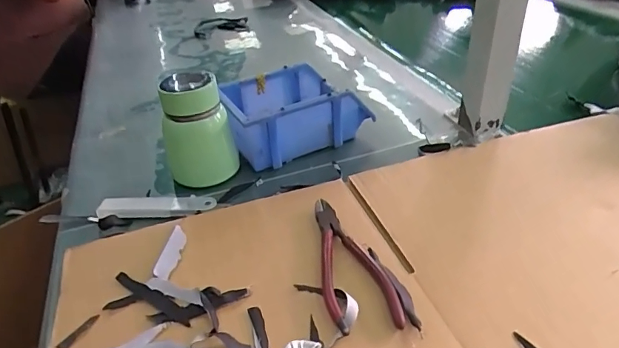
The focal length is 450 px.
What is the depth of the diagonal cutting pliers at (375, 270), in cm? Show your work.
Opposite edges: (319, 199), (403, 328)
Actual size across the view ≈ 13.7 cm
Size in the image = √((403 − 319)² + (328 − 199)²) = 154 px
Depth = focal length × actual size ÷ size in the image = 450 × 13.7 ÷ 154 = 40.0 cm
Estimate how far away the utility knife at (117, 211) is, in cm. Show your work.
Opposite edges: (39, 221), (214, 198)
Actual size across the view ≈ 19.3 cm
Size in the image = √((214 − 39)² + (221 − 198)²) = 177 px
Depth = focal length × actual size ÷ size in the image = 450 × 19.3 ÷ 177 = 49.1 cm
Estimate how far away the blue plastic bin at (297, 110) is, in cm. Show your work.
Opposite edges: (235, 144), (362, 101)
Actual size across the view ≈ 17.7 cm
Size in the image = √((362 − 235)² + (144 − 101)²) = 134 px
Depth = focal length × actual size ÷ size in the image = 450 × 17.7 ÷ 134 = 59.4 cm
